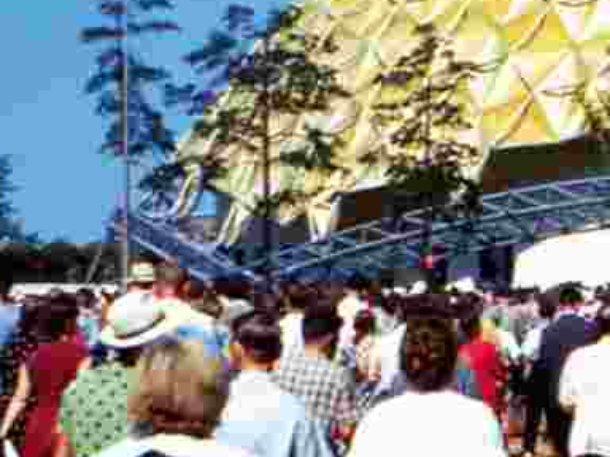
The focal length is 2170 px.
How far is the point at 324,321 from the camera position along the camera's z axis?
10765 millimetres

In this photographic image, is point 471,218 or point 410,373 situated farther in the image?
point 471,218

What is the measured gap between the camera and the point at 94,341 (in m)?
20.2

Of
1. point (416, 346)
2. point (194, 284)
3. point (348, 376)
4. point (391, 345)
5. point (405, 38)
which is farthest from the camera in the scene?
point (405, 38)

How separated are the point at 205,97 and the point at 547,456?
87.1 ft

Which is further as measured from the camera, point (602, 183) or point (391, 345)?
point (602, 183)

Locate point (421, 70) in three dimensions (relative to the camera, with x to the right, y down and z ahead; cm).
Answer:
(286, -387, 5299)

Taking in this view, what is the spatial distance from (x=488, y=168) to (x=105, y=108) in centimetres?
1219

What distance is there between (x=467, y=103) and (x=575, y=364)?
43.4 meters

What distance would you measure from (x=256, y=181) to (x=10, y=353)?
5259 cm

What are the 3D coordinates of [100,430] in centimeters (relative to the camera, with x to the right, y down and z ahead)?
(-86, 86, 932)

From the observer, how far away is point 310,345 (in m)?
10.9

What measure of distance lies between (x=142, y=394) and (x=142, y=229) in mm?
58015

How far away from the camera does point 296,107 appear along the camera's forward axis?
50670 mm

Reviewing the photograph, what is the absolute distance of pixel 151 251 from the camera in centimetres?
6402

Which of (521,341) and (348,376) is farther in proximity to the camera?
(521,341)

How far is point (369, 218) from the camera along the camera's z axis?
6530 cm

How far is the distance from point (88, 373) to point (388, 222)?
4758 centimetres

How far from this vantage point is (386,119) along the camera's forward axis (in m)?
54.1

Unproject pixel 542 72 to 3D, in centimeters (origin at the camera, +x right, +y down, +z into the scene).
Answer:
(644, -424, 5846)

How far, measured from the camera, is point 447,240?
2263 inches

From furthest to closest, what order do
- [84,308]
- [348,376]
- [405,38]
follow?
[405,38] > [84,308] > [348,376]

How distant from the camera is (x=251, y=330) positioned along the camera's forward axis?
30.2 feet
